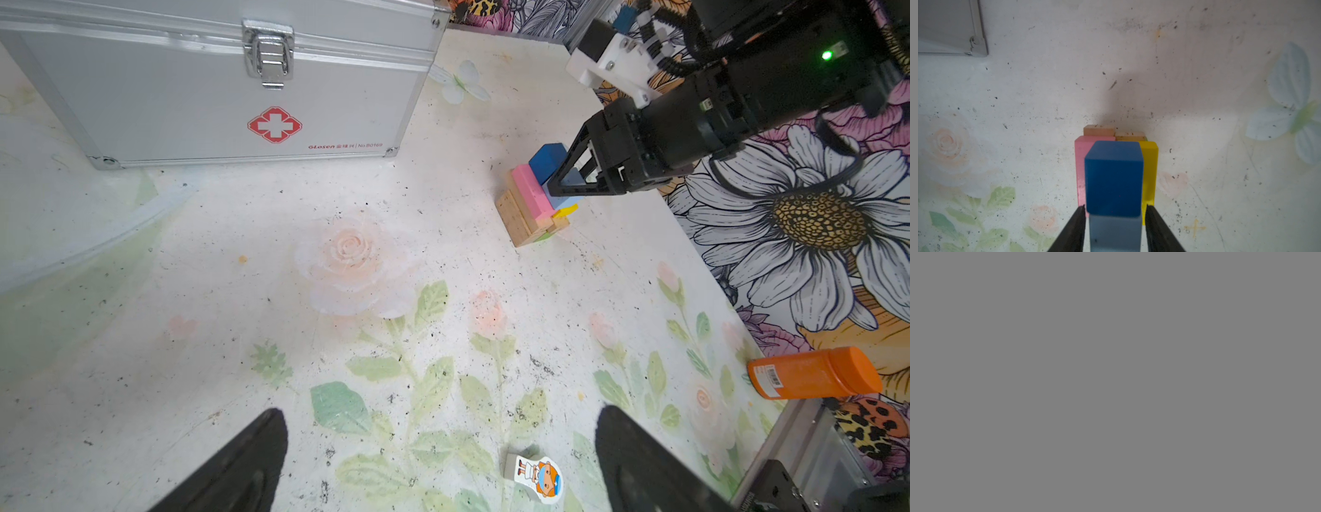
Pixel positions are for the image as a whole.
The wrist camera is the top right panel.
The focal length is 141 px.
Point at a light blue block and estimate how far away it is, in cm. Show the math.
Location: (1115, 233)
Edges: (1089, 232), (1141, 232)
Apparent size = 1141 - 1089 = 52 px
Real size ≈ 2.8 cm
Distance from the camera = focal length · real size / apparent size = 141 · 2.8 / 52 = 7.6 cm
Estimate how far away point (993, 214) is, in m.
0.20
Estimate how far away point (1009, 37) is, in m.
0.14
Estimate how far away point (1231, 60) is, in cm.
13.1
